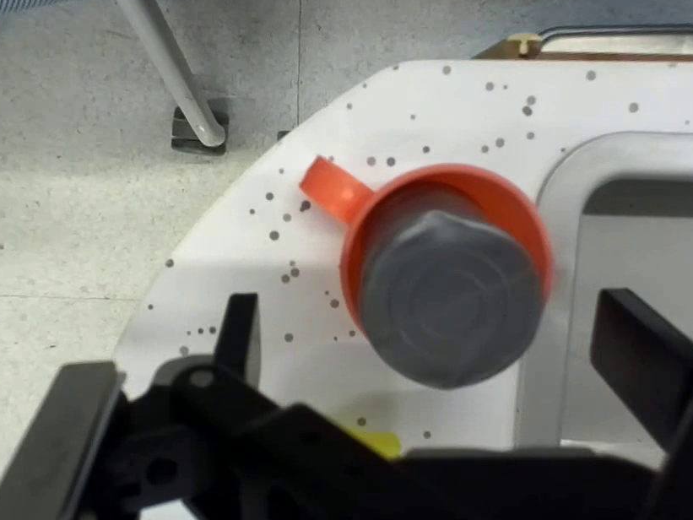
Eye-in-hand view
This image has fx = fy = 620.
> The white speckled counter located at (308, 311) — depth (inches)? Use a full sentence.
From where the picture was taken, the white speckled counter located at (308, 311) is about 8.5 inches away.
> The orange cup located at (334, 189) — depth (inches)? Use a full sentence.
From where the picture was taken, the orange cup located at (334, 189) is about 6.9 inches away.
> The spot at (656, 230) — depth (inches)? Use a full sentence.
From where the picture was taken, the spot at (656, 230) is about 10.8 inches away.
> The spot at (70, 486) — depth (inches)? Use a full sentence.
From where the picture was taken, the spot at (70, 486) is about 3.3 inches away.
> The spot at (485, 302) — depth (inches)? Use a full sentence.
From where the picture was taken, the spot at (485, 302) is about 5.4 inches away.
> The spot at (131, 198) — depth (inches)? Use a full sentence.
From where the picture was taken, the spot at (131, 198) is about 29.9 inches away.
